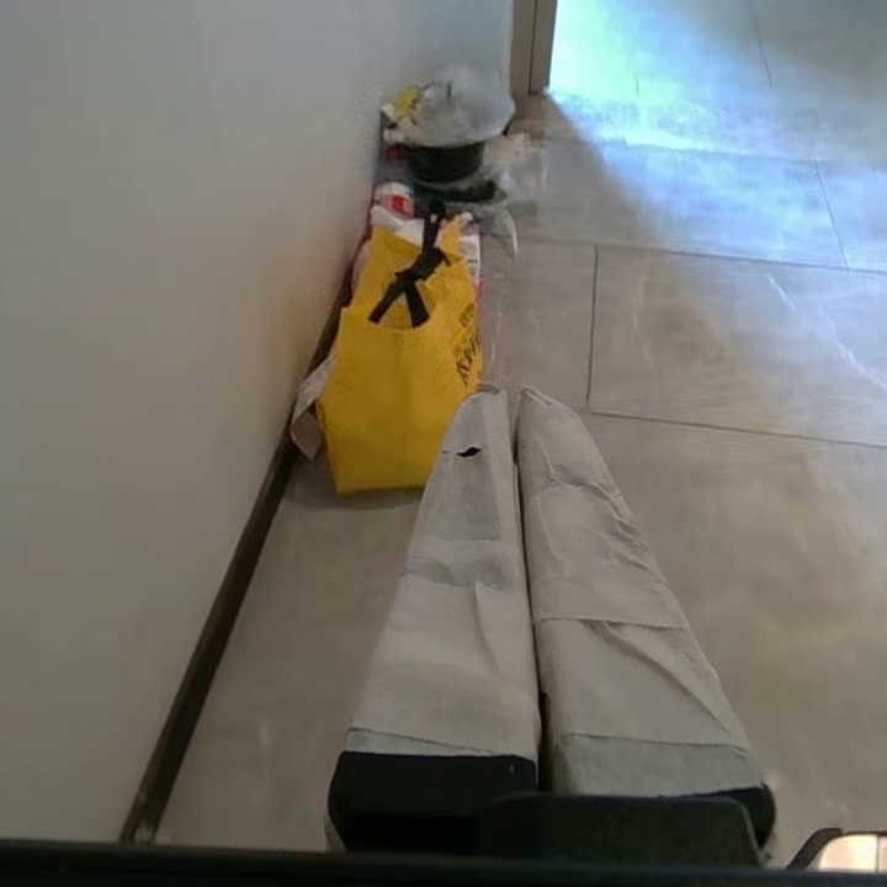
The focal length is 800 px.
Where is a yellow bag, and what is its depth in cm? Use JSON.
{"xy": [409, 365], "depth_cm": 82.0}
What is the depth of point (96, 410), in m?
0.565
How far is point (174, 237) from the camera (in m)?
0.650
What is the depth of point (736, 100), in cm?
176.1
